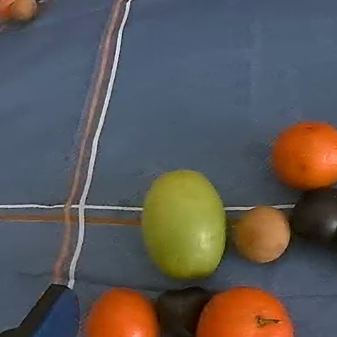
does the camera sit more than 0.3 metres from the surface at [256, 252]
Yes or no?
=> No.
How much farther into the scene does the surface at [27, 170] lie than the surface at [150, 303] in m?
=> About 0.084 metres.
Camera-to-surface at [34, 131] range in m?
=> About 0.269 metres.
From this vantage point, how far off is the surface at [80, 68] in m?
=> About 0.283 metres.
the depth at the surface at [166, 132] in m?
=> About 0.229 metres.
I'm wondering how far the surface at [27, 170] is from the surface at [256, 252]. (in m)
=> About 0.166 metres.
dist the surface at [150, 303] to the surface at [166, 132] in m?
=> About 0.101 metres.
